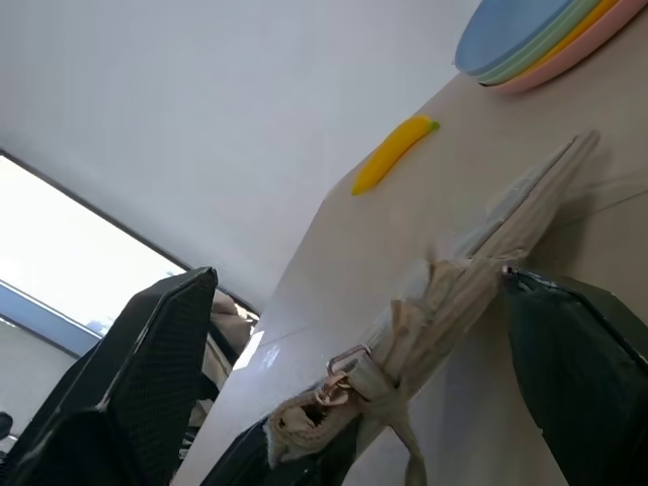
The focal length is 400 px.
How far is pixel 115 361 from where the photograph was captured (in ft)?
0.201

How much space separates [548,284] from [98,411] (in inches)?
3.33

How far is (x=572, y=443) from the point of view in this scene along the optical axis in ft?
0.235

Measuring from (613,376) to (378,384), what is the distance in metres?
0.044

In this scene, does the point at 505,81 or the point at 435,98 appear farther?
the point at 435,98

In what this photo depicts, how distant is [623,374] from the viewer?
0.061 metres

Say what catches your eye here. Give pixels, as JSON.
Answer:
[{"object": "cord", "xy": [408, 433]}]

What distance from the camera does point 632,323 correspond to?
0.067 metres

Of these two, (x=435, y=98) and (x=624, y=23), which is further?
(x=435, y=98)

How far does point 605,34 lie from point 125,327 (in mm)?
356

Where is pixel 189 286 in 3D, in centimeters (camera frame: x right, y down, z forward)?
(-2.8, 0.9, 8.5)

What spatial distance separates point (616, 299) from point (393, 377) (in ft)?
0.160

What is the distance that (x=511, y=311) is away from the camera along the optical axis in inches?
3.73

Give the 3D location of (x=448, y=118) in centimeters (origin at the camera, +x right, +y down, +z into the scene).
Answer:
(15.9, -15.4, 49.5)

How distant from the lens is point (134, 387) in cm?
6.1

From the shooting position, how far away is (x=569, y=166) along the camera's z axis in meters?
0.175

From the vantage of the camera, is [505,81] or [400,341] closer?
[400,341]

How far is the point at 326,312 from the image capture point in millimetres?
465
